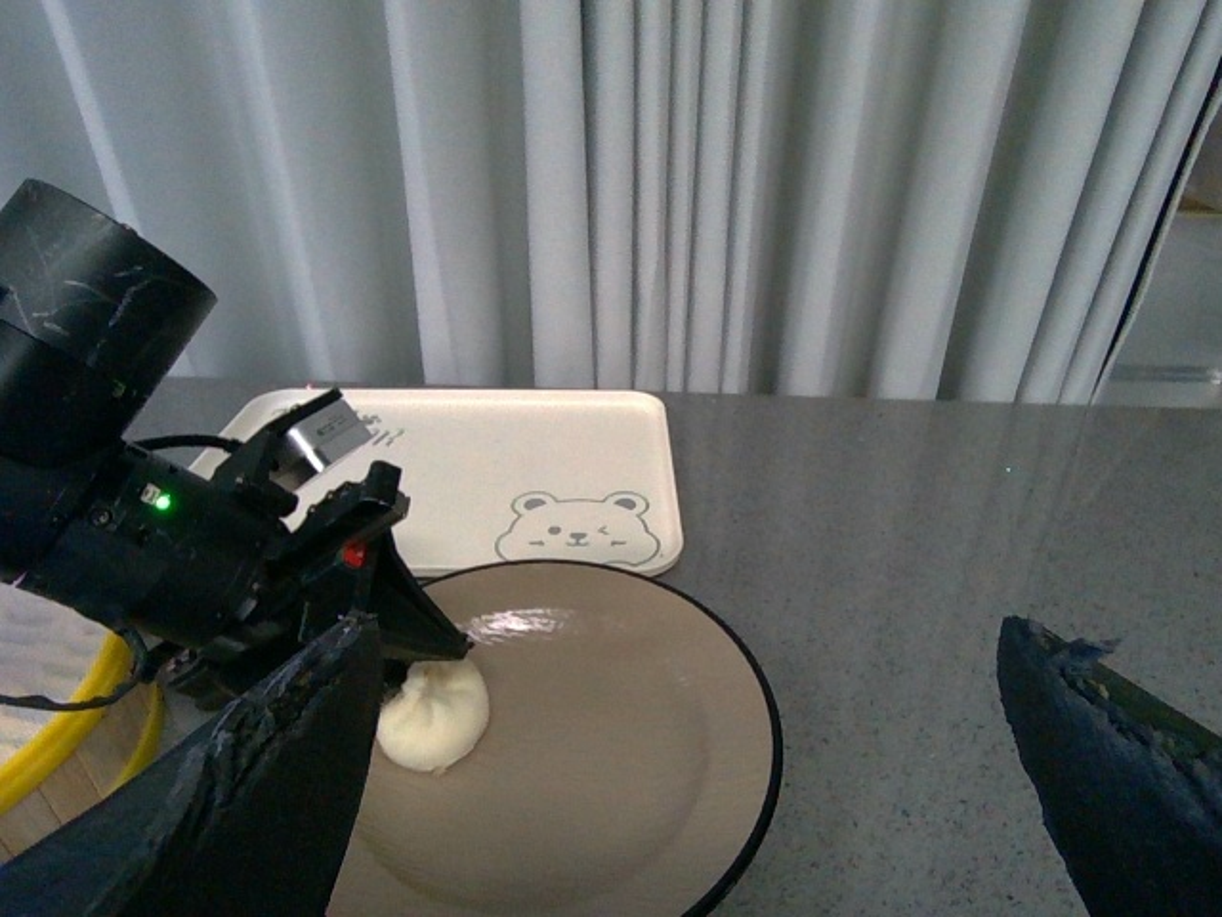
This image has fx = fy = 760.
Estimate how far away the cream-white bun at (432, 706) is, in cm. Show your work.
Physical size ≈ 4.7 cm
Opposite edges: (432, 661), (432, 770)
Apparent size = 770 - 661 = 109 px
Distance = focal length · physical size / apparent size = 760 · 4.7 / 109 = 32.8 cm
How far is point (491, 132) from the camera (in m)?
0.644
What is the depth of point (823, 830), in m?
0.338
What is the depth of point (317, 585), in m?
0.281
